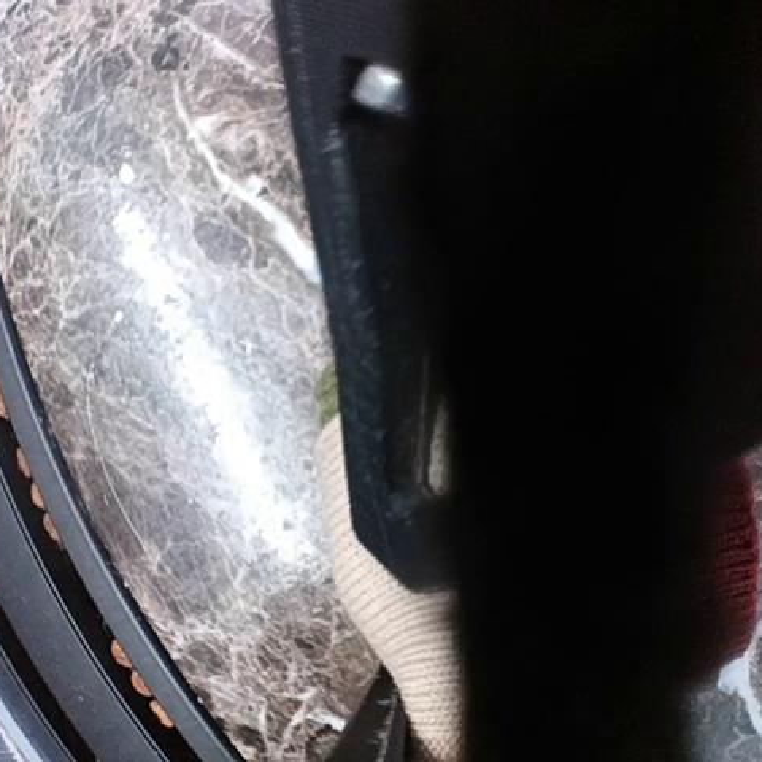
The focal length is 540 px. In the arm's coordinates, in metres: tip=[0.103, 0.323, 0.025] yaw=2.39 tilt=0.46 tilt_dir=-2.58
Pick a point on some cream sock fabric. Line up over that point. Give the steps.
Cream sock fabric: at (404, 623)
Where the gripper would land: (453, 576)
Error right in the picture ≈ -0.008 m
Error up in the picture ≈ 0.000 m
Picture right, in the arm's axes = (cos(yaw), sin(yaw)) = (cos(2.39), sin(2.39)) = (-0.731, 0.683)
Picture up, in the arm's axes = (-sin(yaw), cos(yaw)) = (-0.683, -0.731)
Move = error right · picture right + error up · picture up = -0.008 · (-0.731, 0.683) + 0.000 · (-0.683, -0.731) = (0.006, -0.005) m
Goal = tip + move = (0.103, 0.323) + (0.006, -0.005) = (0.109, 0.318) m
Distance to move = √(0.006² + (-0.005)²) = 0.008 m
Lined up before moving (within 0.02 m)? 0.008 < 0.02, so yes
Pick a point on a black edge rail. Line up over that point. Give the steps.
Black edge rail: at (118, 734)
Where the gripper would land: (453, 576)
Error right in the picture ≈ -0.081 m
Error up in the picture ≈ -0.060 m
Picture right, in the arm's axes = (cos(yaw), sin(yaw)) = (cos(2.39), sin(2.39)) = (-0.731, 0.683)
Picture up, in the arm's axes = (-sin(yaw), cos(yaw)) = (-0.683, -0.731)
Move = error right · picture right + error up · picture up = -0.081 · (-0.731, 0.683) + (-0.060) · (-0.683, -0.731) = (0.100, -0.011) m
Goal = tip + move = (0.103, 0.323) + (0.100, -0.011) = (0.203, 0.312) m
Distance to move = √(0.100² + (-0.011)²) = 0.101 m
Lined up before moving (within 0.02 m)? 0.101 ≥ 0.02, so no
